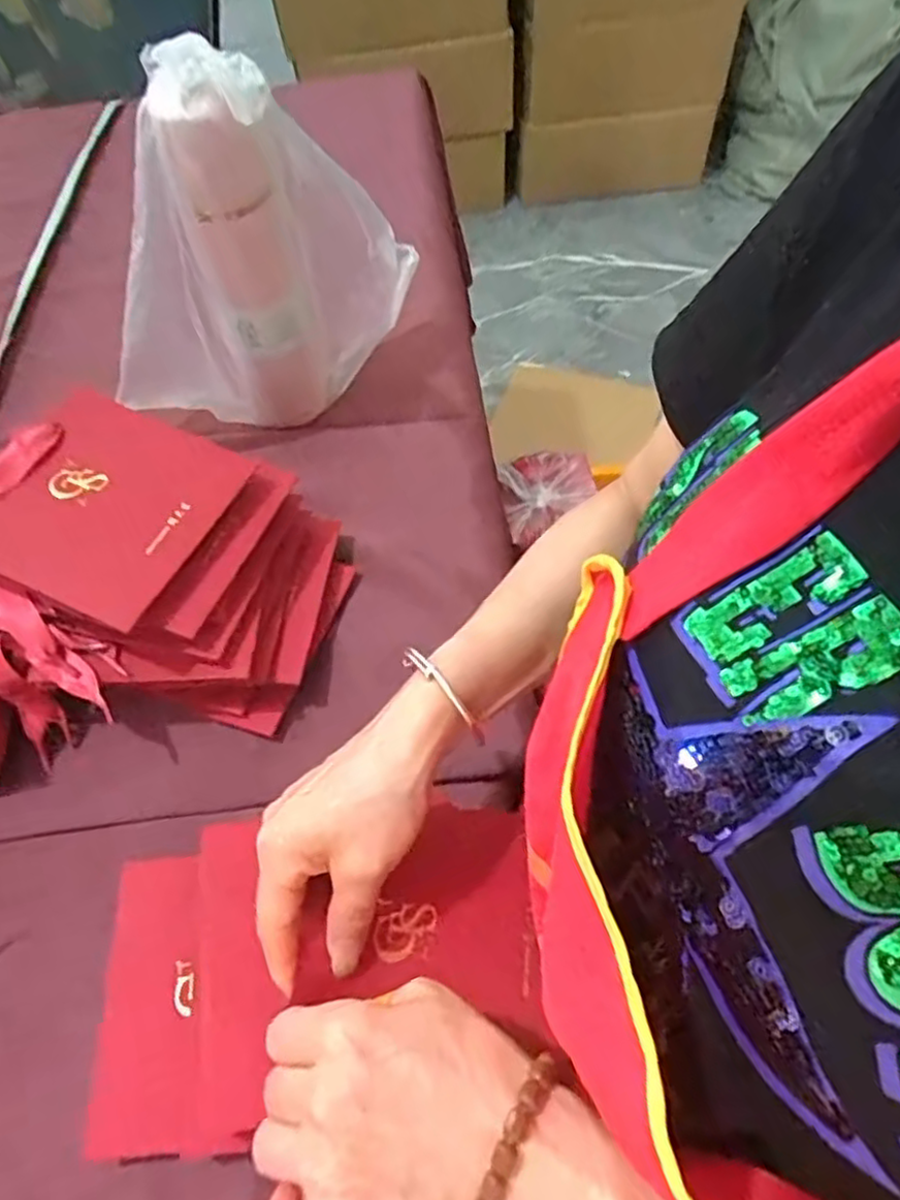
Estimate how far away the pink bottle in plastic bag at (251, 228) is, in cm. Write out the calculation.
Endpoints: (243, 53), (243, 424)
Actual size: about 27.1 cm
Apparent size = 424 - 53 = 371 px
Focal length: about 710 px
Distance from the camera = focal length * actual size / apparent size = 710 * 27.1 / 371 = 51.9 cm
